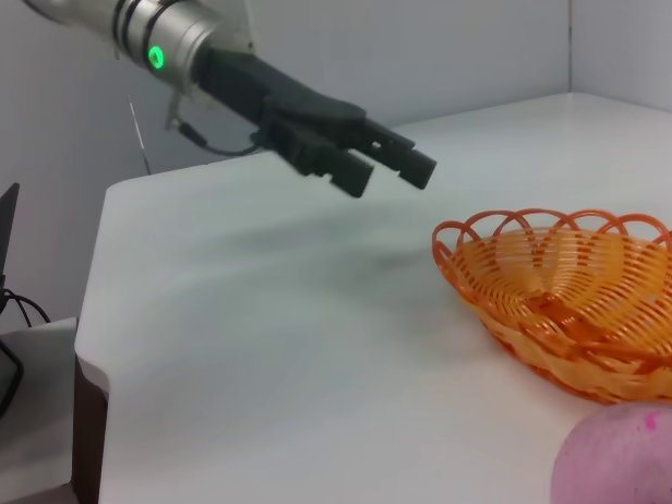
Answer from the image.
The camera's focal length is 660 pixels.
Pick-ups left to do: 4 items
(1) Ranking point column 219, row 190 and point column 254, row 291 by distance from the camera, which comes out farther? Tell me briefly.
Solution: point column 219, row 190
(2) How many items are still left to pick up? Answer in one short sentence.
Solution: There are 4 items left to pick up.
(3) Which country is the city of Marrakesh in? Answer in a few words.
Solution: Morocco
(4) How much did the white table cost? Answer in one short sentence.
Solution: I can't tell from the photo how much the table cost.
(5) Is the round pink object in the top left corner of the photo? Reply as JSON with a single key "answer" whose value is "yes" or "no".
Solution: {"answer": "no"}
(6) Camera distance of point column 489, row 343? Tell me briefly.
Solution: Maybe 34.8 cm.
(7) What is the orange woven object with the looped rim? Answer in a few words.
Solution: A basket
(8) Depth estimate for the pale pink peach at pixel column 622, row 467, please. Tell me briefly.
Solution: Estimated at 19.8 cm.
